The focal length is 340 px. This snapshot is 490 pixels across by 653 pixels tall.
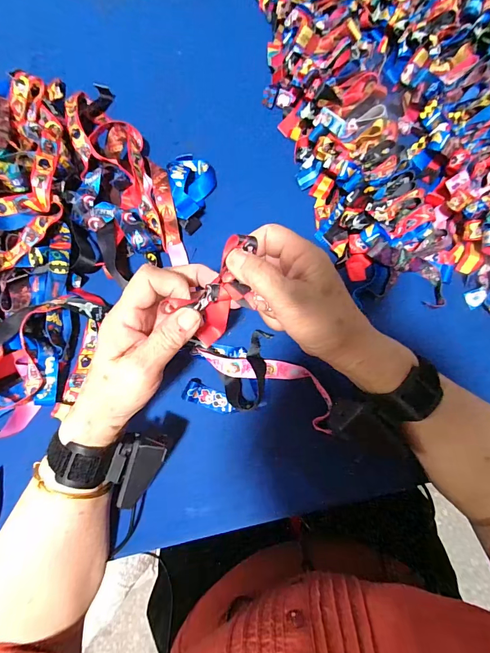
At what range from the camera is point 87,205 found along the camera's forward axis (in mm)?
380

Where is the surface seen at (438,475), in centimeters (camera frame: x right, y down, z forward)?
(16.9, 13.0, 29.9)

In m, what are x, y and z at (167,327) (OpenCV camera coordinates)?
(-0.059, 0.000, 0.256)

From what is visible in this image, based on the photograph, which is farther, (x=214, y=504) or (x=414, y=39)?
(x=414, y=39)

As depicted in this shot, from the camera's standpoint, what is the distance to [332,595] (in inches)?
10.64

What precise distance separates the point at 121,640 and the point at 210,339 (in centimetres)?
106.5

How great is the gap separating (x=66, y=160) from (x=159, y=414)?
1.008 ft

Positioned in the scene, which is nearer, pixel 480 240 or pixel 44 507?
pixel 44 507

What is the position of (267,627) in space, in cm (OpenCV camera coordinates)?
(1.7, 22.7, 25.6)

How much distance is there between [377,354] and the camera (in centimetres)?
25.9

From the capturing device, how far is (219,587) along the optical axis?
0.419 meters

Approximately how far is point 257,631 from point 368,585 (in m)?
0.093

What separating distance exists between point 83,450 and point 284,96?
18.10 inches

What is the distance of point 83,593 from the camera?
29.1cm

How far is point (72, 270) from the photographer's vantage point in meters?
0.368

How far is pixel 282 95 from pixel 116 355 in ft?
1.284

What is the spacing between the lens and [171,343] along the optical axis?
0.255 metres

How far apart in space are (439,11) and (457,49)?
67mm

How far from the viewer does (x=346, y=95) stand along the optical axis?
0.414 m

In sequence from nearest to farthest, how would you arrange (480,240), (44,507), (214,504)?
(44,507), (214,504), (480,240)

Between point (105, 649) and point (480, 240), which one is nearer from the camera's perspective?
point (480, 240)

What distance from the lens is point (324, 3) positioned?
443 mm

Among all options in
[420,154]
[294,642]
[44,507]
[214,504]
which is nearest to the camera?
[294,642]
